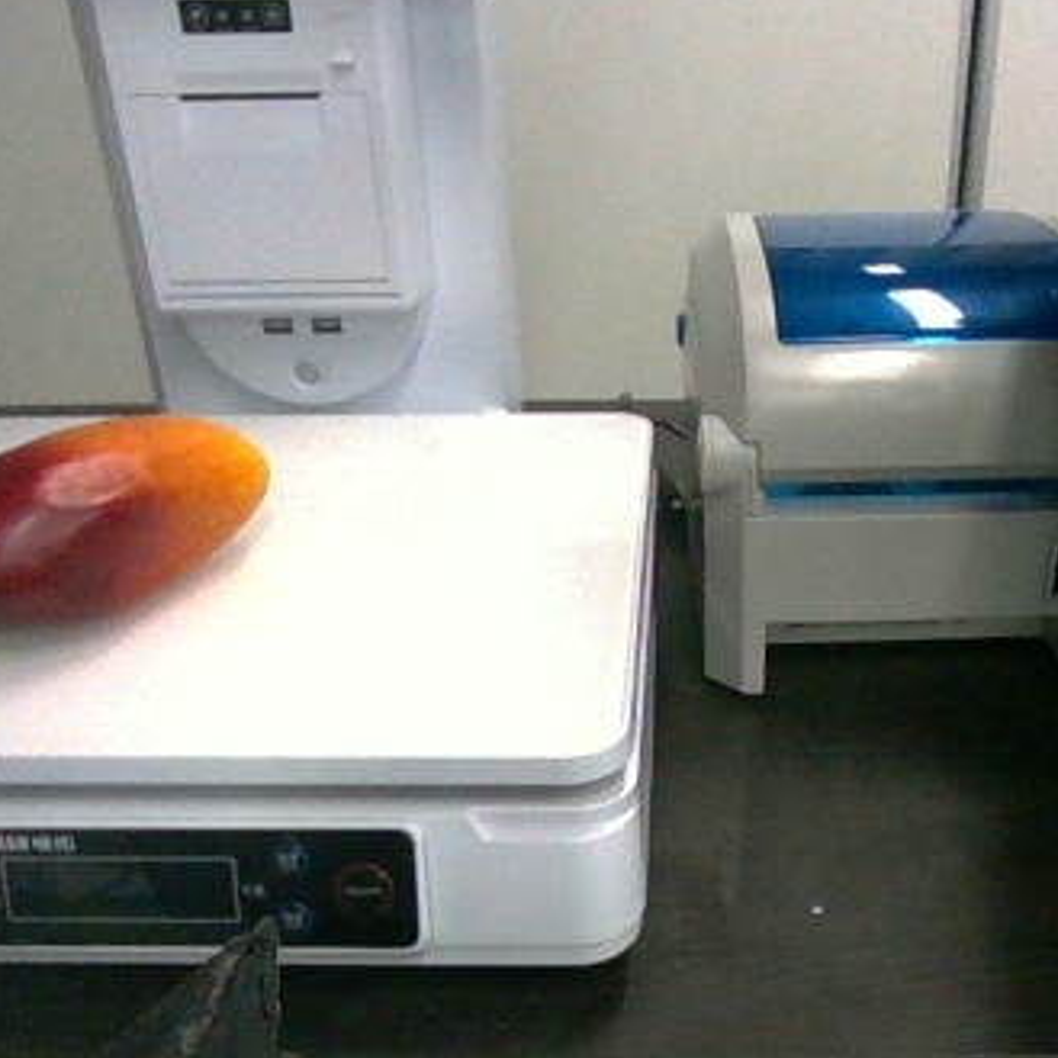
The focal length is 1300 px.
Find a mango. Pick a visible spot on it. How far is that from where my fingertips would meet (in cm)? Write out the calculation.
Where the fingertips would meet: pixel (787, 969), depth ~ 10.1 cm
Mango: pixel (78, 516), depth ~ 39.0 cm
Forward = object depth - fingertip depth = 39.0 - 10.1 = 28.9 cm
Right of the fingertips ~ -18.8 cm
Down from the fingertips ~ -7.1 cm
Distance = sqrt(forward**2 + right**2 + down**2) = sqrt(28.9**2 + (-18.8)**2 + (-7.1)**2) = 35.2 cm
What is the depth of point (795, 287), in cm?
49.9
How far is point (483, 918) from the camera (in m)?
0.375
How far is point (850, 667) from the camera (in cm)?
57.4
